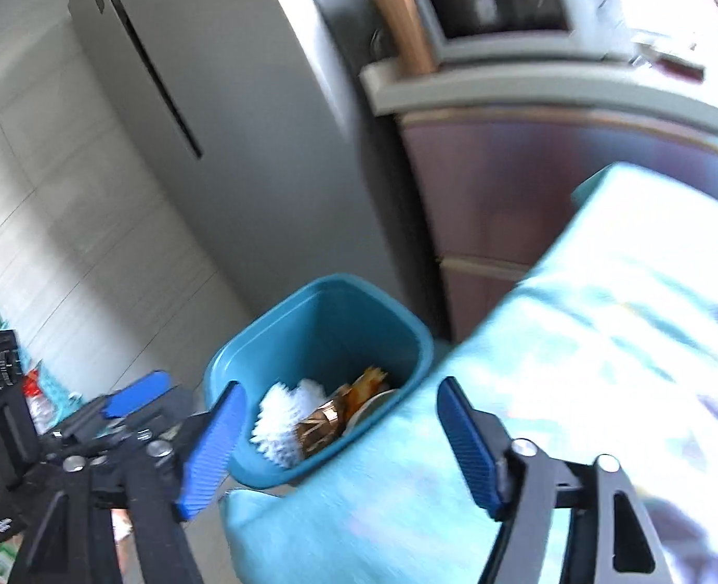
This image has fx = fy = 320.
| depth at the teal cloth at pixel [519, 386] | 14.3cm |
| deeper of the wrapper at pixel [324, 425] and the spot at pixel [282, 525] | the wrapper at pixel [324, 425] |
| the spot at pixel [574, 169] depth (from camera) | 38.0cm |
| true distance the wrapper at pixel [324, 425] to the tissue at pixel [281, 423] | 4.4cm |
| estimated depth of the tissue at pixel [281, 423] | 29.8cm |
| depth of the spot at pixel [415, 469] | 13.2cm |
